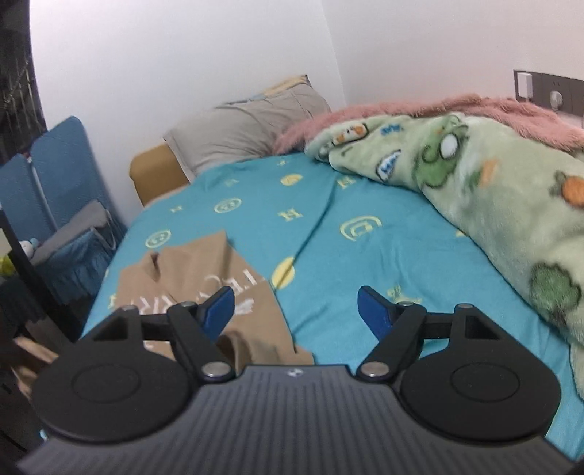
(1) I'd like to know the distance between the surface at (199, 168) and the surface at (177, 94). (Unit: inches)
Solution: It comes to 17.0 in.
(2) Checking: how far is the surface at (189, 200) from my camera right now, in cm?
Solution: It's roughly 81.8 cm from the lens.
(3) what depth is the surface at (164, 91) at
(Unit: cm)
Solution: Looks like 101.4 cm.
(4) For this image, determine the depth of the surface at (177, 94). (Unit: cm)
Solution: It's roughly 103.9 cm from the lens.
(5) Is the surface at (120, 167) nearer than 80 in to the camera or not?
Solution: yes
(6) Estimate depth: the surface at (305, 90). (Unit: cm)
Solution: Maybe 110.4 cm.
